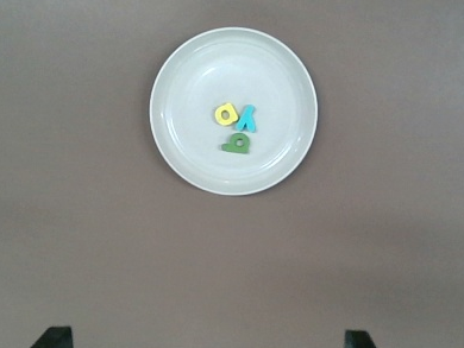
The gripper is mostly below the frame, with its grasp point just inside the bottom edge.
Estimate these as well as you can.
alignment offset from the gripper axis to the round beige plate @ column 182, row 140 - left: 6 cm, then up: 5 cm
viewer distance to the round beige plate @ column 182, row 140 - 57 cm
